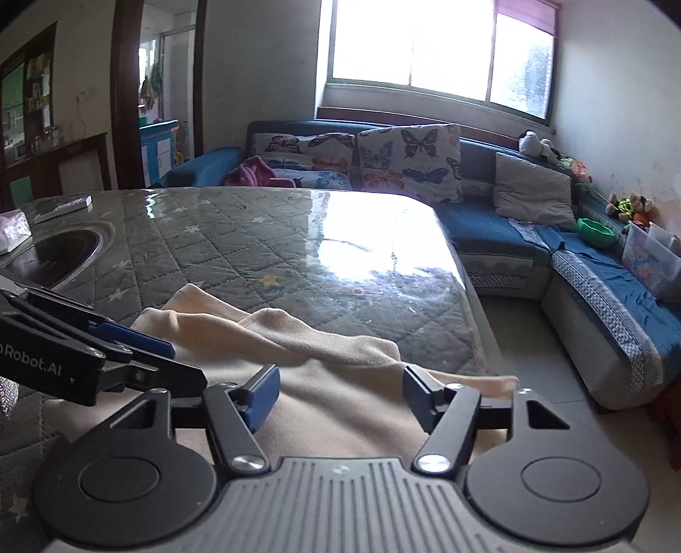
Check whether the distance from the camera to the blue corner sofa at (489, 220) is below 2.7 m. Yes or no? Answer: yes
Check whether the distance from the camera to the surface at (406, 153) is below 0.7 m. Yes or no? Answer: no
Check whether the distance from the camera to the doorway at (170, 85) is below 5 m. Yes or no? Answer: yes
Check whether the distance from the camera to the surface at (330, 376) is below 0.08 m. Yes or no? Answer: no
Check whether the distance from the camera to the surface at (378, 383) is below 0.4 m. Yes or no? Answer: yes
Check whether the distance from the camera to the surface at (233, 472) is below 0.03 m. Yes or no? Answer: no
